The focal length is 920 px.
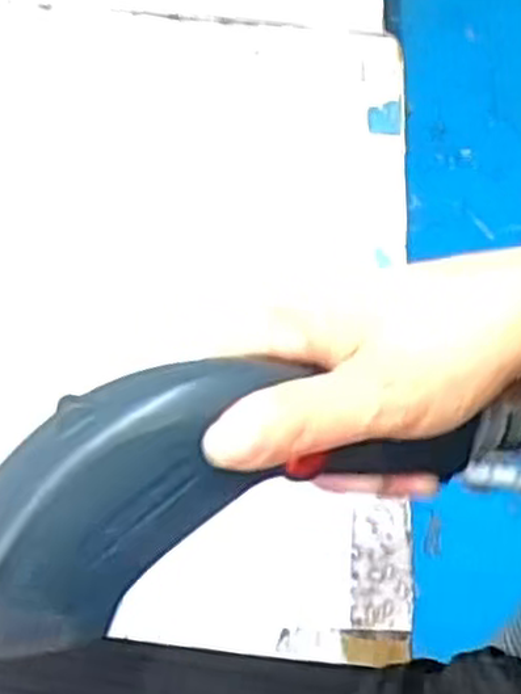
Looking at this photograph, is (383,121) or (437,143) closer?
(383,121)

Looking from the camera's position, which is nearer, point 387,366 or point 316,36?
point 387,366

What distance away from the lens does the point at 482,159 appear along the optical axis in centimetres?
183.0

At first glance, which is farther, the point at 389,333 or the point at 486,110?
the point at 486,110

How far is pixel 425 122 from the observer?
71.12 inches

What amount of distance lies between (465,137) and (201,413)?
1657mm

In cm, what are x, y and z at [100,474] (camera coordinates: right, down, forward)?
(-4.8, 3.8, 27.9)

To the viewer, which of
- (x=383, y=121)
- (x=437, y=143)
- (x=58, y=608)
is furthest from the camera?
(x=437, y=143)

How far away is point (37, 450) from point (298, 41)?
1.397 feet

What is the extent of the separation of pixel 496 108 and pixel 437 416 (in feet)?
5.650

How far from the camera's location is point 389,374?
290mm

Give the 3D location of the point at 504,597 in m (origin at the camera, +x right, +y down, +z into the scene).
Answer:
(0.159, 0.162, 0.597)

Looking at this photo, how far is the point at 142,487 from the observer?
286 mm

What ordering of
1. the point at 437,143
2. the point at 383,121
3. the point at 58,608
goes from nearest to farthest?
1. the point at 58,608
2. the point at 383,121
3. the point at 437,143

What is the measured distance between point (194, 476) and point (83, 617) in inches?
2.12

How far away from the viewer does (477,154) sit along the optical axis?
1.825 meters

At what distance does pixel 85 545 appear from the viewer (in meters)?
0.284

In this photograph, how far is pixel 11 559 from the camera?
273mm

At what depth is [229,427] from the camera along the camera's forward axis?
0.910 ft

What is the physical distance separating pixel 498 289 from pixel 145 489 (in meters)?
0.133

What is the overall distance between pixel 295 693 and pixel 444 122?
1.610 metres

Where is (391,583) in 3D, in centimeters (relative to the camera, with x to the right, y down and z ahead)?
(6.0, 10.8, 42.3)

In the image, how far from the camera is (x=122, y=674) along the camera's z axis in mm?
370
